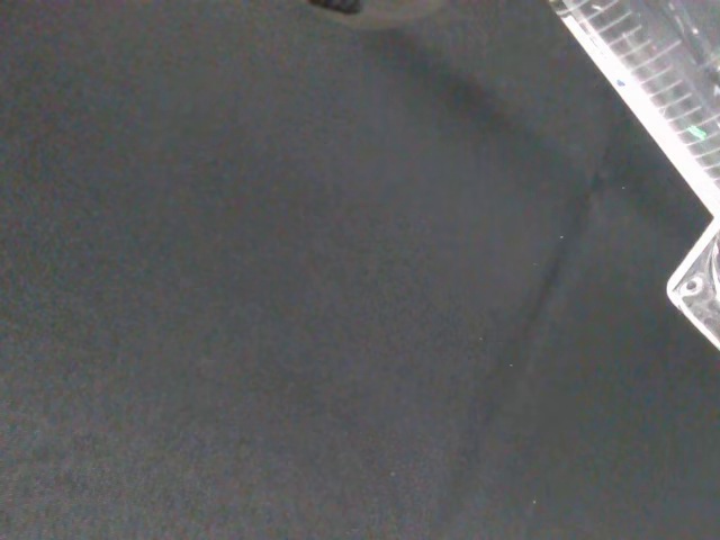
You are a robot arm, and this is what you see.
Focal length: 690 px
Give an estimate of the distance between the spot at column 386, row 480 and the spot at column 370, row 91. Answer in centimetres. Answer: 15.4 centimetres
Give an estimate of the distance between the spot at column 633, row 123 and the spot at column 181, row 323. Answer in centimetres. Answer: 22.6 centimetres
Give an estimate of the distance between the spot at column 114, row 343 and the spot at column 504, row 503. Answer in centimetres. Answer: 17.5 centimetres
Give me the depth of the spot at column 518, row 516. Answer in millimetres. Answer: 299 millimetres
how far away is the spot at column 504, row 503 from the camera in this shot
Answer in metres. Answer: 0.296 metres
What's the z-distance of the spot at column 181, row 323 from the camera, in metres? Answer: 0.240 metres
